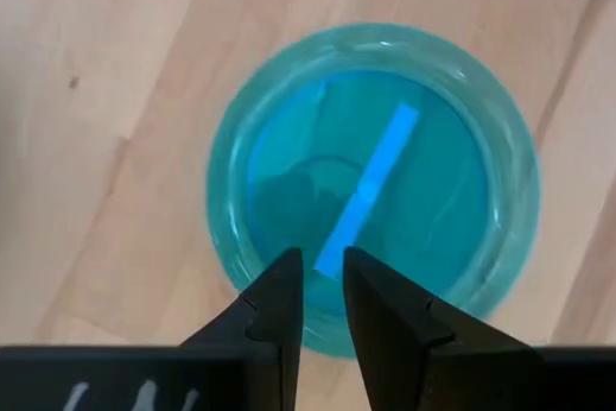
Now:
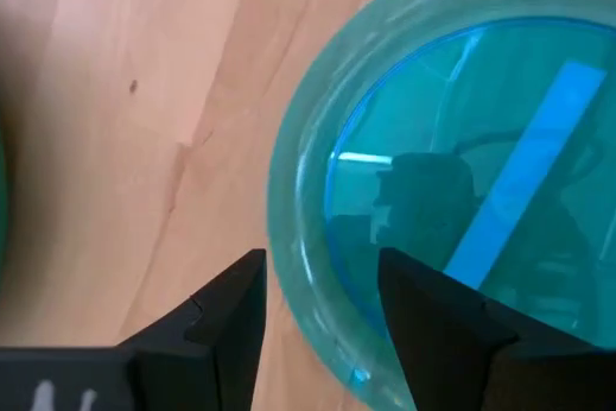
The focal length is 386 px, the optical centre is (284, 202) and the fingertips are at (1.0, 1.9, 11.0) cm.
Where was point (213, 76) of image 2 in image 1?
[153, 82]
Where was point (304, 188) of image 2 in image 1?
[230, 176]
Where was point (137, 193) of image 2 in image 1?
[76, 176]
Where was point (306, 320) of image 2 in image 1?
[230, 266]
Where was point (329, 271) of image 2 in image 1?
[248, 238]
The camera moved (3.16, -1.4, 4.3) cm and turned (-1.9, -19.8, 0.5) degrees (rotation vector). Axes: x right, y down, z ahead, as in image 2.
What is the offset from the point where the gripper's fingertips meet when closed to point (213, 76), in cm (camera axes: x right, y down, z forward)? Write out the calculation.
Match in image 1: (153, 82)
Lens distortion: small
Corrected for the turn = (153, 82) rotated by (1.9, 19.8, -0.5) degrees = (289, 75)
Parallax in x = 289 - 213 = 76 px
Pixels from centre = 289 - 284 = 5 px
Depth = (focal length * move right - pixels from centre * move ahead) / parallax = (386 * 3.16 - 5 * 4.3) / 76 = (1219.76 - 21.5) / 76 = 1198.26 / 76 = 15.8 cm
Right of the camera = (x - centre x) * depth / focal length = (213 - 284) * 15.8 / 386 = -2.9 cm
Down from the camera = (y - centre y) * depth / focal length = (76 - 202) * 15.8 / 386 = -5.2 cm
From the fingertips = (right, down, depth) - fingertips = (-2.9, -5.2, 15.8) - (1.0, 1.9, 11.0) = (-3.9, -7.1, 4.8) cm
Between the fingers? no
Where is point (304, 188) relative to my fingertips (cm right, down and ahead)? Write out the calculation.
Match in image 1: (230, 176)
Lens distortion: small
Corrected for the turn = (230, 176) rotated by (1.9, 19.8, -0.5) degrees = (365, 162)
Parallax in x = 365 - 304 = 61 px
Pixels from centre = 365 - 284 = 81 px
Depth = (focal length * move right - pixels from centre * move ahead) / parallax = (386 * 3.16 - 81 * 4.3) / 61 = (1219.76 - 348.3) / 61 = 871.46 / 61 = 14.3 cm
Right of the camera = (x - centre x) * depth / focal length = (304 - 284) * 14.3 / 386 = 0.7 cm
Down from the camera = (y - centre y) * depth / focal length = (188 - 202) * 14.3 / 386 = -0.5 cm
From the fingertips = (right, down, depth) - fingertips = (0.7, -0.5, 14.3) - (1.0, 1.9, 11.0) = (-0.3, -2.4, 3.3) cm
Between the fingers? no
